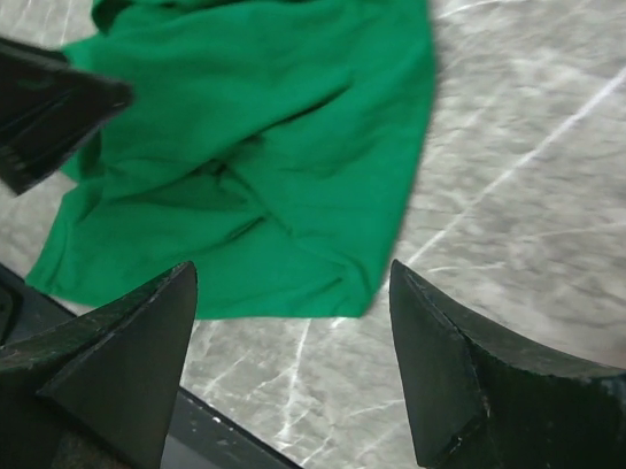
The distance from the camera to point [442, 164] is 289 mm.
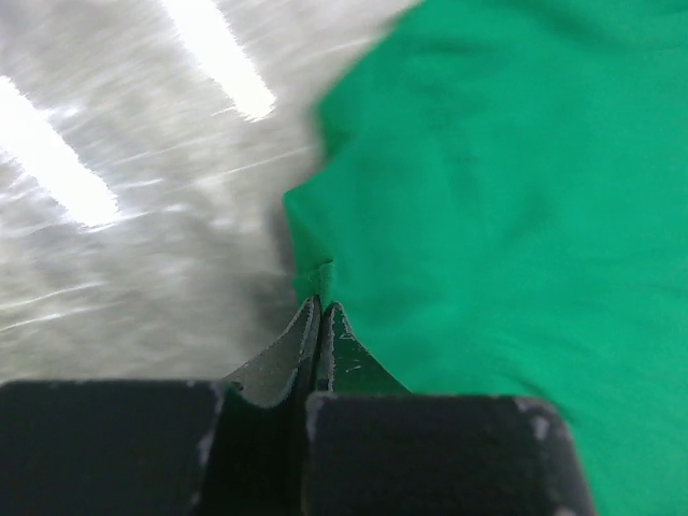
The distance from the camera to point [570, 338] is 268 mm.
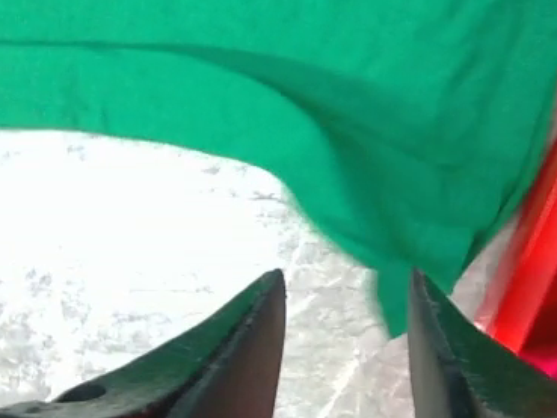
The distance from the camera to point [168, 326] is 302 mm.
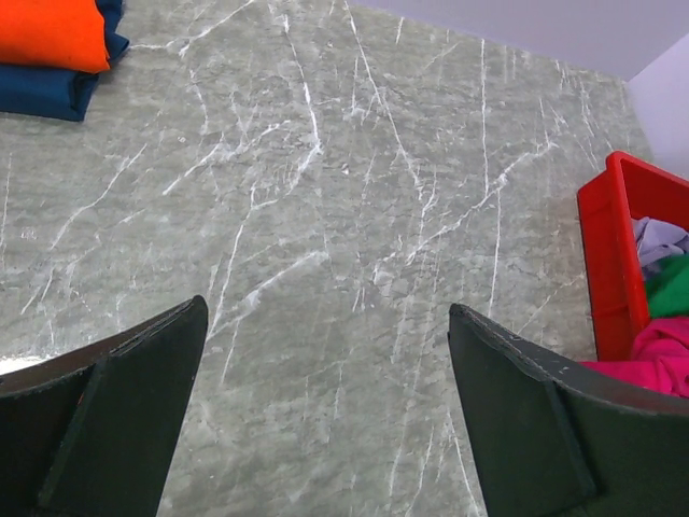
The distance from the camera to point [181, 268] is 377 mm.
